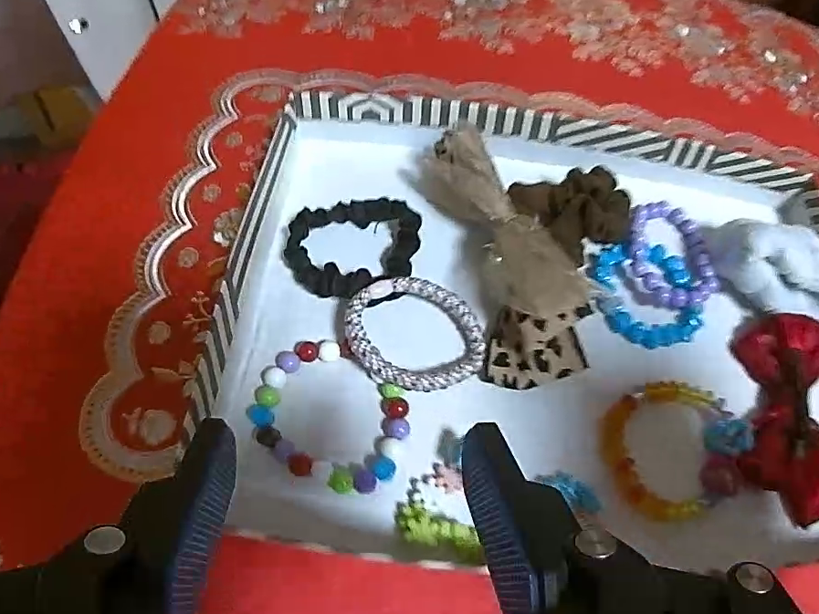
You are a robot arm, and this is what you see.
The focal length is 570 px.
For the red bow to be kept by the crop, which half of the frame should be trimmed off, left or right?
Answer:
left
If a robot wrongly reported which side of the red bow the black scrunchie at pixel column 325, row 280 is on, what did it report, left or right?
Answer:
right
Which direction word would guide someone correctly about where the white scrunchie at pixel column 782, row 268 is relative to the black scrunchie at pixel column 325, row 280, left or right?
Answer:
right
